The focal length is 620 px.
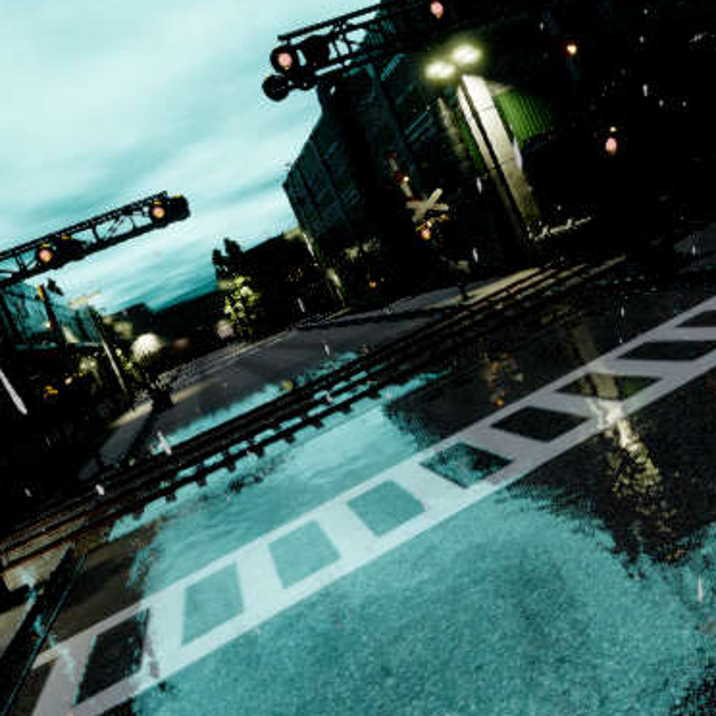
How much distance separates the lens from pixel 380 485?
1049 cm

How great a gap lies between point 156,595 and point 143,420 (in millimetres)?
29859

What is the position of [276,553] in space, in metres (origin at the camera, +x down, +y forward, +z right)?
(2.89, 9.61, -1.26)

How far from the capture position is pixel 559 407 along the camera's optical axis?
10484 millimetres

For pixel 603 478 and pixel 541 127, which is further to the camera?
pixel 541 127

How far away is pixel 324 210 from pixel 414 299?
19658 millimetres

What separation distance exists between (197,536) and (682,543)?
882 centimetres

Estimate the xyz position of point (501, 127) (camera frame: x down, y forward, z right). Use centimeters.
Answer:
(-1039, 2693, 639)

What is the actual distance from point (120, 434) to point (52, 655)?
1117 inches

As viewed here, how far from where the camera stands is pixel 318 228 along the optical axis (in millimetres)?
59886

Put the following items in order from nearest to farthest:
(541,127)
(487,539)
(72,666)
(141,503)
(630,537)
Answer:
(630,537)
(487,539)
(72,666)
(141,503)
(541,127)

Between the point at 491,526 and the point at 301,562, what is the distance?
284 cm

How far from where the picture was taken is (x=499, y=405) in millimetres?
11936

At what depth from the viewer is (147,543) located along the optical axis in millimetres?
13020

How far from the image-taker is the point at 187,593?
9555mm

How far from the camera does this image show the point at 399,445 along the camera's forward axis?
12165 millimetres

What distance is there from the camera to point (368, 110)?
37.4 m

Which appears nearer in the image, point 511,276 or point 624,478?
point 624,478

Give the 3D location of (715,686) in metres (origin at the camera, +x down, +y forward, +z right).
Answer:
(2.10, 4.34, 2.31)

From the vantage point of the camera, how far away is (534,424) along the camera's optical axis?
1021cm

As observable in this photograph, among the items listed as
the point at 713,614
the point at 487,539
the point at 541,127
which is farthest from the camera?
the point at 541,127

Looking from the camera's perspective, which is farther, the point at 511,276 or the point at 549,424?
the point at 511,276

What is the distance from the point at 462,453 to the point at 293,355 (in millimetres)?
31562
